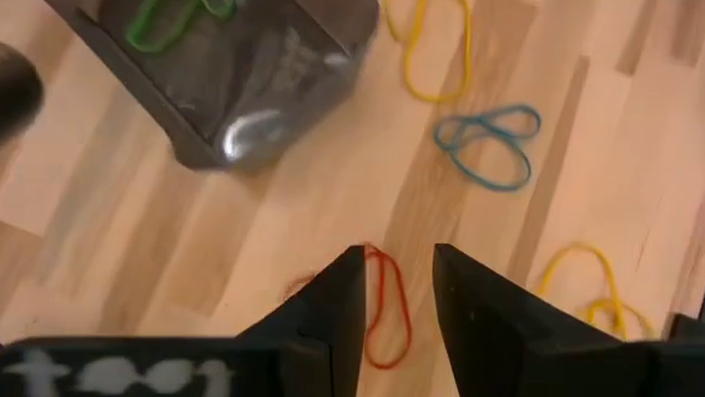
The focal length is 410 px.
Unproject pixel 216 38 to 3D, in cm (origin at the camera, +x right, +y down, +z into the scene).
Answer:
(-9.9, -11.7, 29.6)

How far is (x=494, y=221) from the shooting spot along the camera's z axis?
28.7 cm

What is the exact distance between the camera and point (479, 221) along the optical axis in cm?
28.7

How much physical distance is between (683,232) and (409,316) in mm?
212

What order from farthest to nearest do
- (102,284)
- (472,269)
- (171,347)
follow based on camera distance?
1. (102,284)
2. (472,269)
3. (171,347)

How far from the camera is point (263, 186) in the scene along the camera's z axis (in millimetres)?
289

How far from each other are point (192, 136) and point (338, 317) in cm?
25.6

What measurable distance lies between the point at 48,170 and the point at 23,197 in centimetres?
2.5

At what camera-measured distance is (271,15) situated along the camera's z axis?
0.979 ft

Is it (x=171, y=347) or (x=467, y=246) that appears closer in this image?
(x=171, y=347)

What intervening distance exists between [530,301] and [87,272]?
30.1 centimetres

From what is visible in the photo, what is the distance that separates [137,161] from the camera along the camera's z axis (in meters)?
0.289

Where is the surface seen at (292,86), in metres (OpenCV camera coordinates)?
(-0.043, -0.081, 0.293)

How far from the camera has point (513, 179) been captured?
0.290 m

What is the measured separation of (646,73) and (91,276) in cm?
43.2

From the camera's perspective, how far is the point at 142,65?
294 mm

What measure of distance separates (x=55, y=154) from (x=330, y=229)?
7.90 inches

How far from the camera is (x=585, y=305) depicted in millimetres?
281

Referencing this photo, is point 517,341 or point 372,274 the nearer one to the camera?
point 517,341

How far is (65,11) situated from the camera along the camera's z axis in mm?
298

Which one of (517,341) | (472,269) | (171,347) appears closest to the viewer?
(171,347)

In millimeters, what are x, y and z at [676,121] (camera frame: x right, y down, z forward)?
(247, -58, 295)
